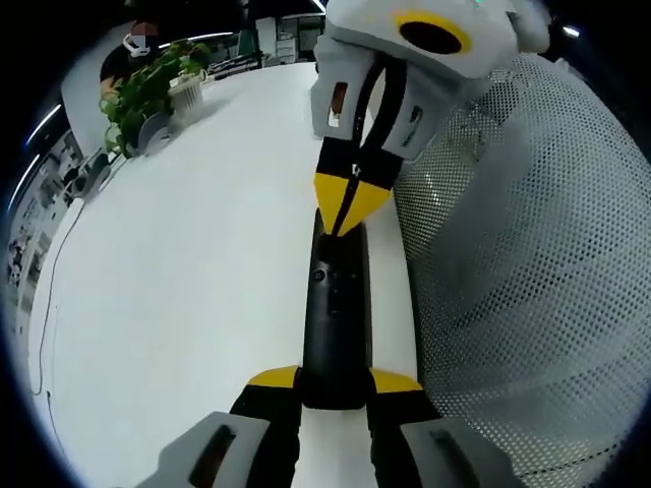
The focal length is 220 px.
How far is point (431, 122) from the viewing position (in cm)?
9.2

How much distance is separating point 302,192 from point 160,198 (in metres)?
0.210

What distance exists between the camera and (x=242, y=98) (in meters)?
0.425

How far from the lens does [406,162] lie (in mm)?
111

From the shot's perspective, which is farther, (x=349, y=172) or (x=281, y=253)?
(x=281, y=253)

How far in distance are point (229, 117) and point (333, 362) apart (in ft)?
1.615

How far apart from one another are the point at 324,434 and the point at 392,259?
134 mm

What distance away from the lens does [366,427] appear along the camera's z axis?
0.340 ft

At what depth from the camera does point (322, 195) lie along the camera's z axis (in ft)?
0.401

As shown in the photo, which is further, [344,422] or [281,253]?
[281,253]

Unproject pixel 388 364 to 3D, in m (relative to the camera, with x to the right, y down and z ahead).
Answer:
(0.033, 0.064, 0.124)

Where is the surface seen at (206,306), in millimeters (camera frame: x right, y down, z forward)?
(-100, 32, 141)

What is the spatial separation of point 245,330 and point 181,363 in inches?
2.48

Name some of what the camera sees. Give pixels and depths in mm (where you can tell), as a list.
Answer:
- black remote control (336, 316): 125 mm
- white table (182, 286): 149 mm
- potted plant (152, 85)

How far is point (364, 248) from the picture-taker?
163 mm

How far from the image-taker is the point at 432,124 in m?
0.093

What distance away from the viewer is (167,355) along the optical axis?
0.389 ft

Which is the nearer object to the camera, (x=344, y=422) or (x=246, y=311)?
(x=344, y=422)
